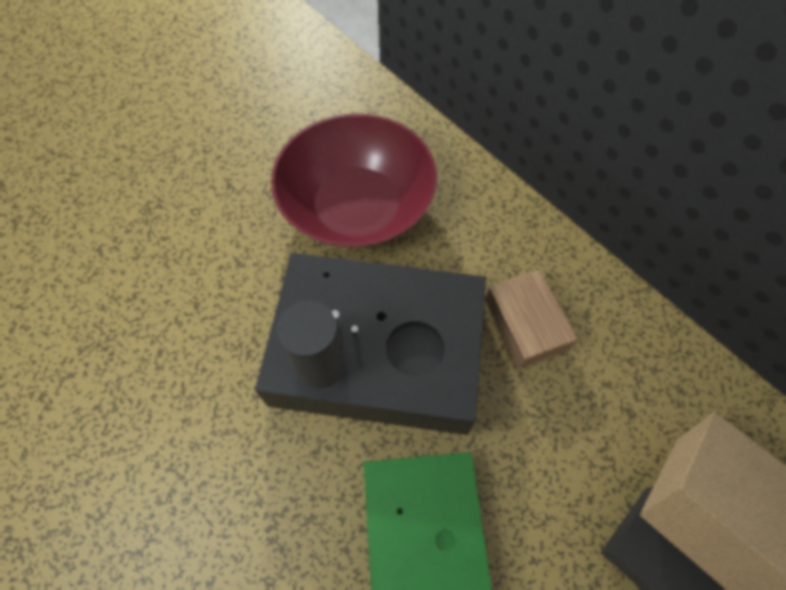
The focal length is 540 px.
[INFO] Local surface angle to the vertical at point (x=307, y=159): 39 degrees
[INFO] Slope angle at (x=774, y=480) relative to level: 24 degrees
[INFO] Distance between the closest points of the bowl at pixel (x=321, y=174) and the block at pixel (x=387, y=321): 1.3cm
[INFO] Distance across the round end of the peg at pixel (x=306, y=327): 3.4cm
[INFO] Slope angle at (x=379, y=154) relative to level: 44 degrees
